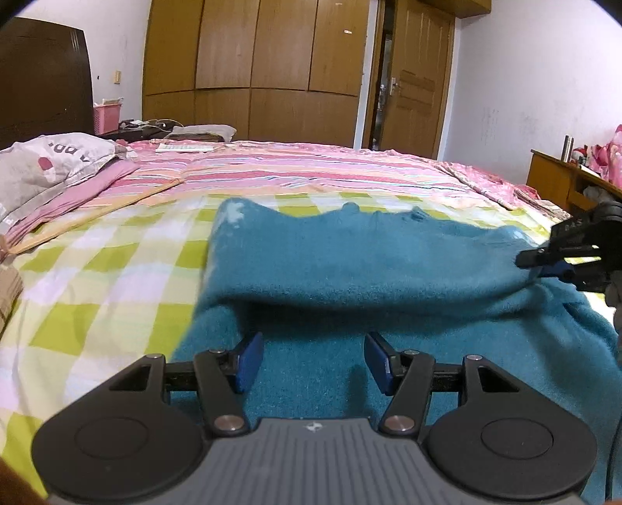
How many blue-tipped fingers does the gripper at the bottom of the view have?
Two fingers
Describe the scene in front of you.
You are at a bed in a bedroom, with a folded piece of teal fleece fabric lying in front of your gripper and another black gripper visible at the right. The bed is covered with patterned bedding, and there is a dark headboard on the left. Brown wooden cabinets, a partly open door and white walls are in the background.
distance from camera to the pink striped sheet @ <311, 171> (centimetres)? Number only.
66.0
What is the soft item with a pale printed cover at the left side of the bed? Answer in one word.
Pillow
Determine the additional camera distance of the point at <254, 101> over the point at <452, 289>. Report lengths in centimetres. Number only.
161.9
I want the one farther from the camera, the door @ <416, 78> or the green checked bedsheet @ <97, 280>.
door
